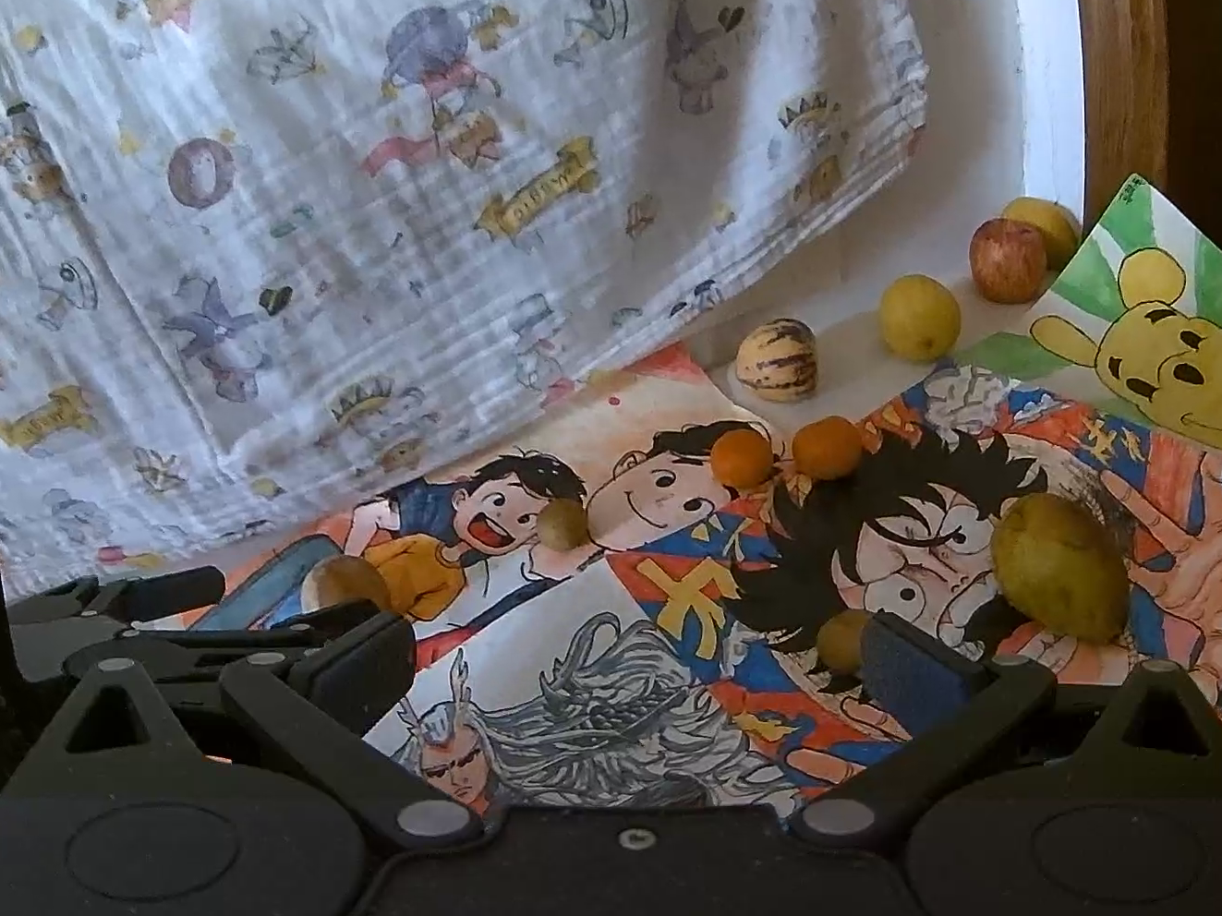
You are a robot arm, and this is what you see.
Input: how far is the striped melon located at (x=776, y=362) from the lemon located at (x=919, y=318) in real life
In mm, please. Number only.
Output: 102
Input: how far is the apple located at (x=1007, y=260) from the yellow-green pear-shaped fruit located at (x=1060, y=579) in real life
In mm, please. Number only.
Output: 300
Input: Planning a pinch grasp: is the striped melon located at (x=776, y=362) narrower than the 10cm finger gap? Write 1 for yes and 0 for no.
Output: 1
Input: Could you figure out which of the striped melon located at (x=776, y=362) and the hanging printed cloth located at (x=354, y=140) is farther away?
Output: striped melon
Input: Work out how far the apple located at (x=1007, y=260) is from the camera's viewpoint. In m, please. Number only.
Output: 0.442
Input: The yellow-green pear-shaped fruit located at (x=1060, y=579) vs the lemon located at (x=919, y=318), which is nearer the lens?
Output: yellow-green pear-shaped fruit
